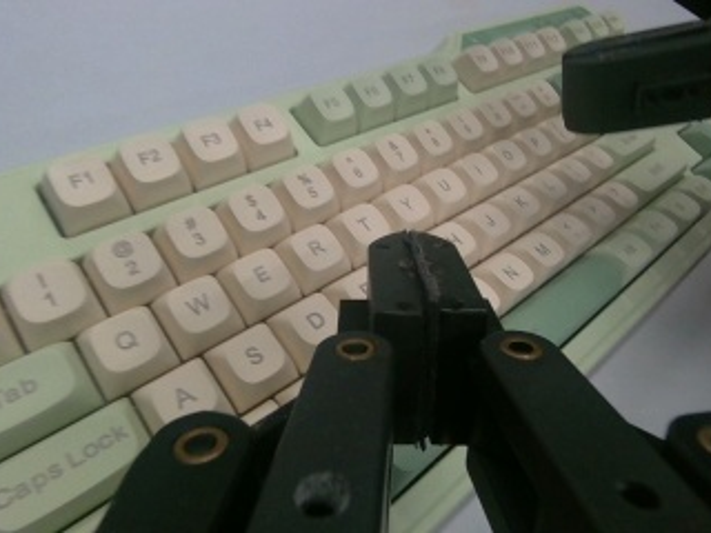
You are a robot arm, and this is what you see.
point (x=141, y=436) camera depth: 0.102 m
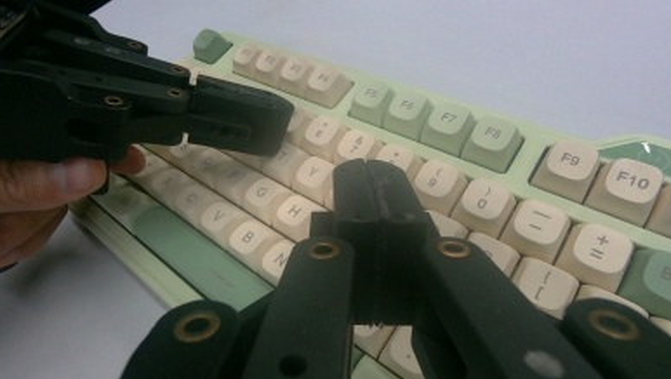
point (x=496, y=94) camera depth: 0.210 m
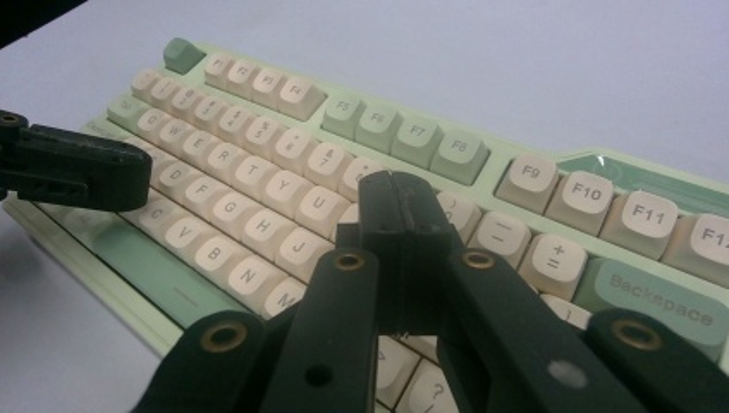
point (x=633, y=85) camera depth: 0.203 m
